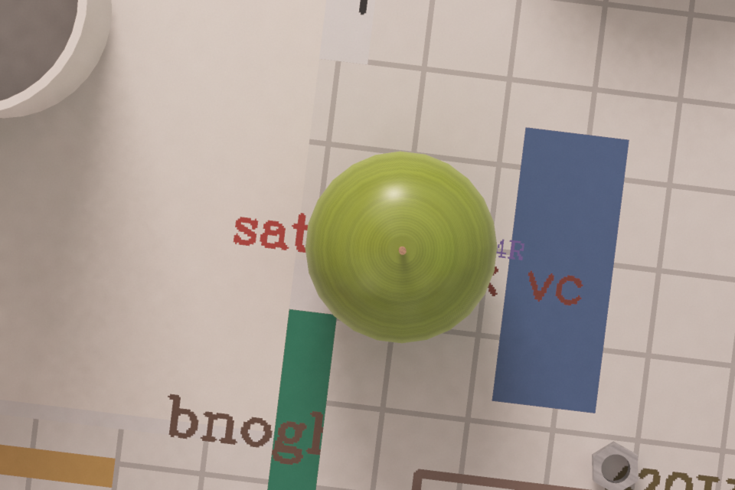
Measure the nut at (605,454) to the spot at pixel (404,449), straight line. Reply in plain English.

It comes to 2.9 inches.

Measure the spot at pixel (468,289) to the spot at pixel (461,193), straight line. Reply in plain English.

It comes to 1.3 inches.

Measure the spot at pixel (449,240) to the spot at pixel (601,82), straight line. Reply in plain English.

It comes to 3.9 inches.

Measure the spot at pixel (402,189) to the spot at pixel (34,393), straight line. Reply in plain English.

It comes to 6.5 inches.

